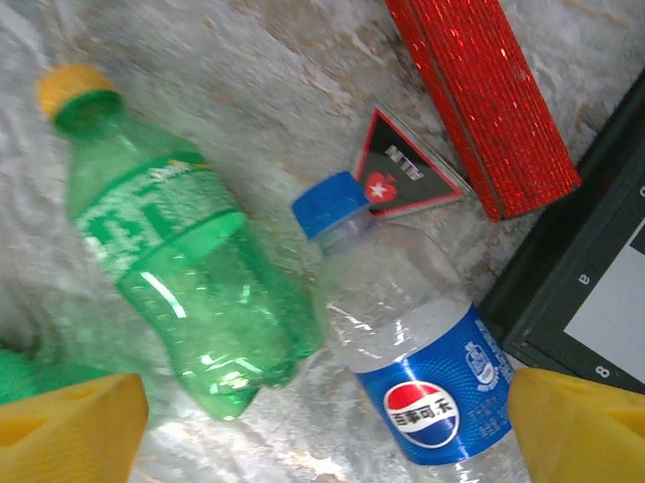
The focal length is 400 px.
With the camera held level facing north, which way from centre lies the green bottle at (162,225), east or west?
west
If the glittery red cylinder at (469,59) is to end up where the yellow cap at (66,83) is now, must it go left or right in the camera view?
left
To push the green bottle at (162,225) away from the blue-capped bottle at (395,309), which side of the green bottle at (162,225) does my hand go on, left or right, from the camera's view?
right
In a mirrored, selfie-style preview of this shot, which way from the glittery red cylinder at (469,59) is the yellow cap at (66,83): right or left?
right
